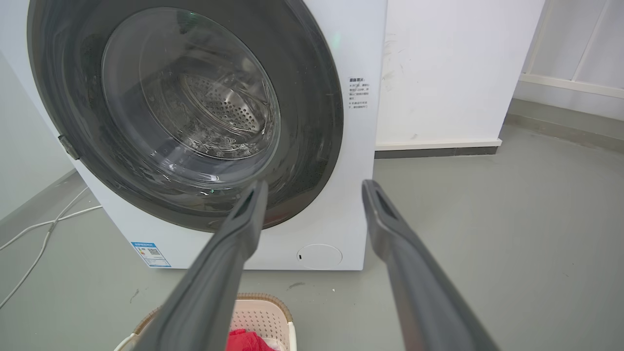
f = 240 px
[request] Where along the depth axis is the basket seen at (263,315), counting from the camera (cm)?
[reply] About 49.9 centimetres from the camera.
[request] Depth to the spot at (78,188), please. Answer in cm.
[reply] It's 115.8 centimetres away.
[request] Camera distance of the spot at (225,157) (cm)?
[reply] Approximately 50.9 centimetres.
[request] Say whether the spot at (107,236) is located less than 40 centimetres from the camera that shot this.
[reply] no
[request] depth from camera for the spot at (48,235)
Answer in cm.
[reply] The camera is 90.3 centimetres from the spot at (48,235).
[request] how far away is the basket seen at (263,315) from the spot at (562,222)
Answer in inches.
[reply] About 37.0 inches, straight-line.
